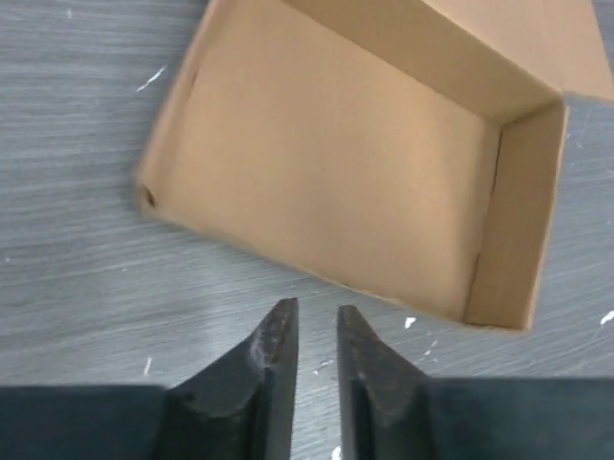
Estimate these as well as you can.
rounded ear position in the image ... Not in frame
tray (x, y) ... (x=342, y=181)
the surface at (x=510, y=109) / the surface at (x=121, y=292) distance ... 32.7 cm
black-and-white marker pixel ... Not in view
